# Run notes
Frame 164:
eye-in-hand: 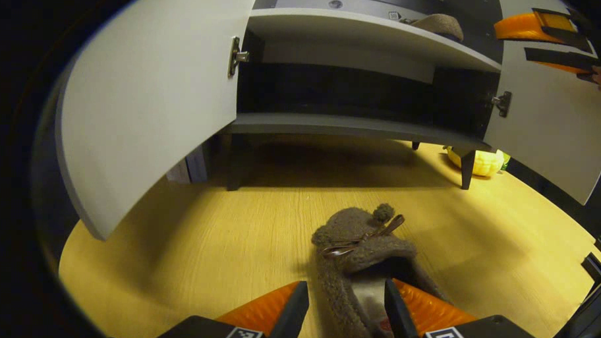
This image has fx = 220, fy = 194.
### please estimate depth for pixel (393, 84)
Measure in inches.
Roughly 19.8 in.

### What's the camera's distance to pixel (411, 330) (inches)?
It's roughly 2.3 in from the lens.

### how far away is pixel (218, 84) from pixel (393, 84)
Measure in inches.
They're about 19.0 in apart.

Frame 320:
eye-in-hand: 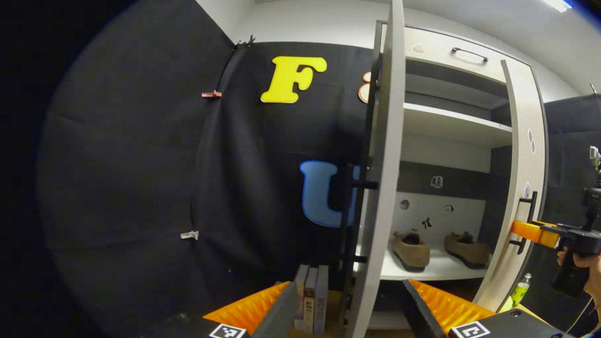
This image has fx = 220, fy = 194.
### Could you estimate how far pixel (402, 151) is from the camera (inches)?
Maybe 26.0 in.

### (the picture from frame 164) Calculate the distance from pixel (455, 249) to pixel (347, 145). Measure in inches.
I'd say 15.6 in.

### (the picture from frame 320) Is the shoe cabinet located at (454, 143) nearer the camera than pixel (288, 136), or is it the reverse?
The shoe cabinet located at (454, 143), by the look of it.

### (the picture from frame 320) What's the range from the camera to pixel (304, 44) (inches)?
Approximately 38.1 in.

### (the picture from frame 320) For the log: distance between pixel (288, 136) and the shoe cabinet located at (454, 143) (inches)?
Roughly 26.9 in in a straight line.

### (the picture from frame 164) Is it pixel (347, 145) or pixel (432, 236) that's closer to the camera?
I'd say pixel (432, 236).

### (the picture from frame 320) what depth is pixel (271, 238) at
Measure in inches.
Approximately 35.4 in.

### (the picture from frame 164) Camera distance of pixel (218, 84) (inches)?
It's about 8.0 in away.

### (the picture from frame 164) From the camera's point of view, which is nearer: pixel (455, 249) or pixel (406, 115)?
Looks like pixel (455, 249).

